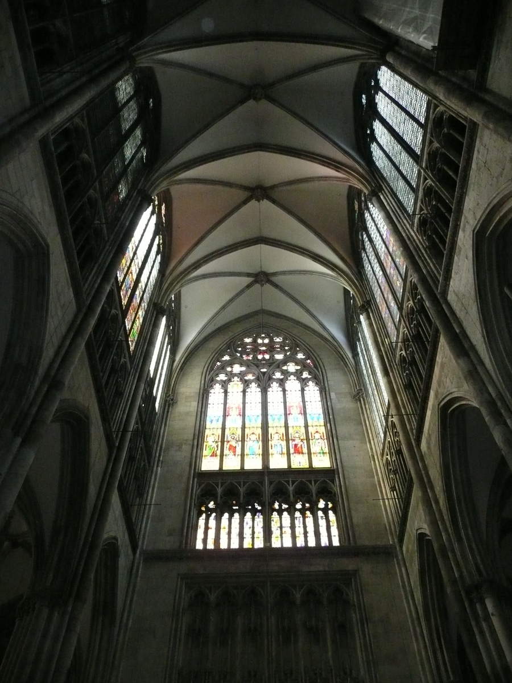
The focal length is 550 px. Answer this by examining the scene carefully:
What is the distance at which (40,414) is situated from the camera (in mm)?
7168

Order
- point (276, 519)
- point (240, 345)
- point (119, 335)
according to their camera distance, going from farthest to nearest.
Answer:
1. point (240, 345)
2. point (276, 519)
3. point (119, 335)

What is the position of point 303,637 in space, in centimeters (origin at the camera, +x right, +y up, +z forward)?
(100, -626, 1162)

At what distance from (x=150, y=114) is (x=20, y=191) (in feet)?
25.4

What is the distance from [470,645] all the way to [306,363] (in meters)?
12.4

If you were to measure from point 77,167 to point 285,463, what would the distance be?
393 inches

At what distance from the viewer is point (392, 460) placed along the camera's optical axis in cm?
1360

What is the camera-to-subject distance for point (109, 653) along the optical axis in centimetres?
1080

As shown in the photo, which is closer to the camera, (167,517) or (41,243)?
(41,243)

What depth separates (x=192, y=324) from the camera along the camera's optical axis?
67.0 feet

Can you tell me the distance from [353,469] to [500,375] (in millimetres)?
8692

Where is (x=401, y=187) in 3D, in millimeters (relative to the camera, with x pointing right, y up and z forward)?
(3195, 3383, 12078)

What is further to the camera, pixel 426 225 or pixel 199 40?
pixel 199 40

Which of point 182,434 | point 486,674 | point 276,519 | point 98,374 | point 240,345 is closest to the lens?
point 486,674

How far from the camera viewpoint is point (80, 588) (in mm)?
8734

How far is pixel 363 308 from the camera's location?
15.3 m

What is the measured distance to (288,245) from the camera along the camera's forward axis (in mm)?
18438

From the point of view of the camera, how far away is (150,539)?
13.8 meters

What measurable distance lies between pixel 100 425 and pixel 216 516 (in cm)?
553

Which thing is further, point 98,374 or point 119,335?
point 119,335

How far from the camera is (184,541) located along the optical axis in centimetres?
1368

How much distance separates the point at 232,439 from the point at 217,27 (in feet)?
36.4

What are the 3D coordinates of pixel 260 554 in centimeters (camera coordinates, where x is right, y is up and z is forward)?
(12, -509, 1312)
